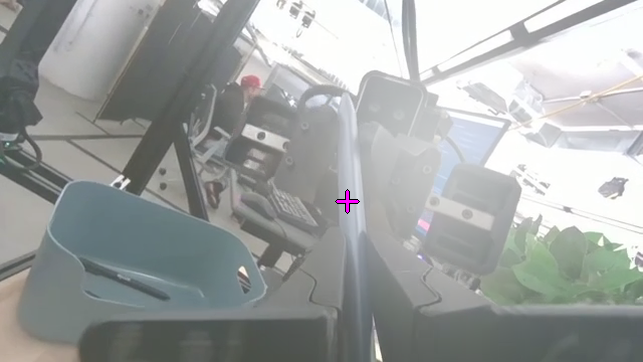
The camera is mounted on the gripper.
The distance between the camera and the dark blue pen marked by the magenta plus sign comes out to 113 mm.
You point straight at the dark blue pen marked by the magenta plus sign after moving 2 mm to the left and 10 mm up.
